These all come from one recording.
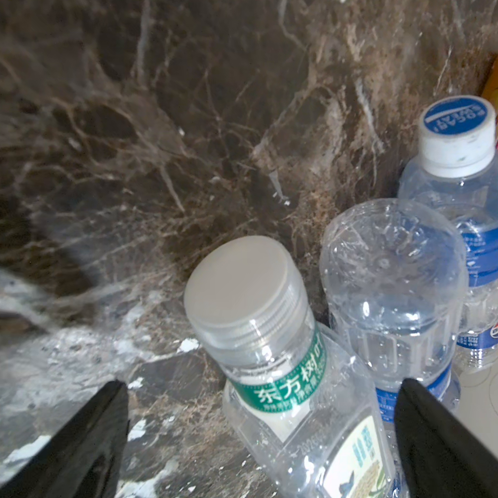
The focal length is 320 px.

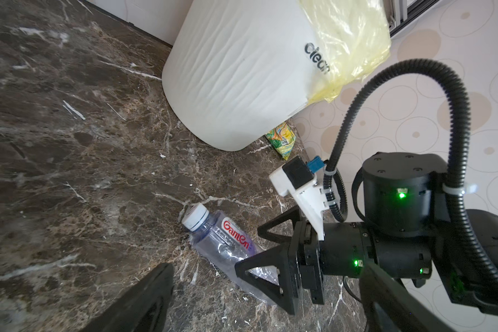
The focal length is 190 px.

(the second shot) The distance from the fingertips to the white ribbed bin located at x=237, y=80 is 0.230 metres.
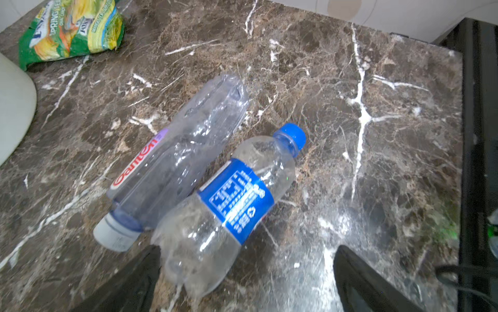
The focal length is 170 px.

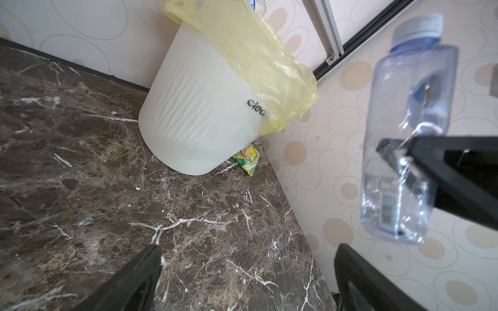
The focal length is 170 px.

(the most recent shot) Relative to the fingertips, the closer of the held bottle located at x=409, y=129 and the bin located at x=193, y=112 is the held bottle.
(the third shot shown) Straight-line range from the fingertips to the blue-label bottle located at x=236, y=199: 0.040 metres.
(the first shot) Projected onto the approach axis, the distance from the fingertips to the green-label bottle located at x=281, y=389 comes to 0.012 metres.
